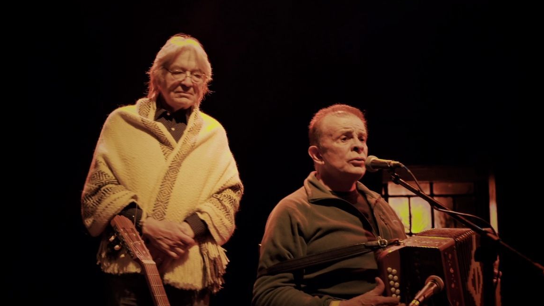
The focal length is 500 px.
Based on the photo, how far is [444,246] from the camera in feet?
6.70

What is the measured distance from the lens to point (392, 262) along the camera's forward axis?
202 cm

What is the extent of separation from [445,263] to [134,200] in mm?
1322

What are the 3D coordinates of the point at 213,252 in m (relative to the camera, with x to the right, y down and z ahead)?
(-0.26, 0.44, 2.21)

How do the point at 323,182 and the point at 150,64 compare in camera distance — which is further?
the point at 150,64

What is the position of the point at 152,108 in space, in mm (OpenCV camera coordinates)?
(-562, -211, 2340)

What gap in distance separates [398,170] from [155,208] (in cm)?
292

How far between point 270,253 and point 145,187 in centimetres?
66

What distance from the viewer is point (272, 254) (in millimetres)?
2343

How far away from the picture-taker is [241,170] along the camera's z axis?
3850 mm

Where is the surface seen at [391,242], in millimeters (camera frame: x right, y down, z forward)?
(548, 408, 2268)

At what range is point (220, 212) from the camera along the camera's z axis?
2.23 m

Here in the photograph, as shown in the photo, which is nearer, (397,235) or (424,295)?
(424,295)

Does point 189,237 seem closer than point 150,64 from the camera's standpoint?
Yes

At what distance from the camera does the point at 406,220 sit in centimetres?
448

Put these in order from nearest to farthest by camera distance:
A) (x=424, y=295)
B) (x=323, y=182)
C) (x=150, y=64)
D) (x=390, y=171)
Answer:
(x=424, y=295), (x=390, y=171), (x=323, y=182), (x=150, y=64)

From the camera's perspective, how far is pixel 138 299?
6.84 feet

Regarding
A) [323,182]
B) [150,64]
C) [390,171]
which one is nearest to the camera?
[390,171]

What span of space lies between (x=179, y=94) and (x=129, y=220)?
0.63m

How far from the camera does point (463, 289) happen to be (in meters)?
2.16

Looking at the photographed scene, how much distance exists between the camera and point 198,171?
89.4 inches

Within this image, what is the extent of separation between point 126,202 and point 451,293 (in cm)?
140

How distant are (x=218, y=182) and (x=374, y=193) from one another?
0.95 metres
